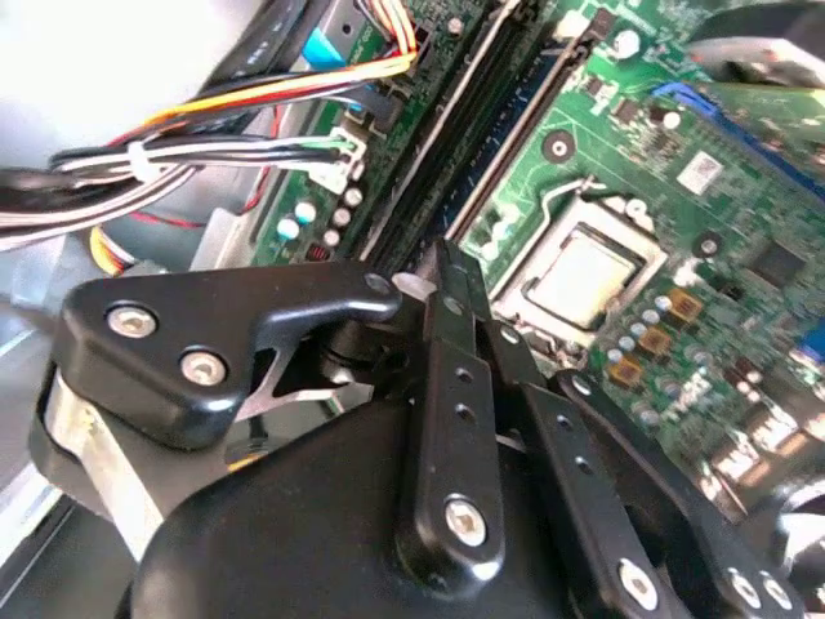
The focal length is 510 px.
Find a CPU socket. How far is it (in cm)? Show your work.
Position in the image: (583, 267)
Edges: (533, 330), (622, 219)
Size in the image = √((622 − 533)² + (330 − 219)²) = 142 px
True size ≈ 5.6 cm
Distance from the camera = focal length × true size ÷ size in the image = 510 × 5.6 ÷ 142 = 20.1 cm
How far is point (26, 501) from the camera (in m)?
0.161
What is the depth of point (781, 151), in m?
0.166
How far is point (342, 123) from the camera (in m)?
0.165
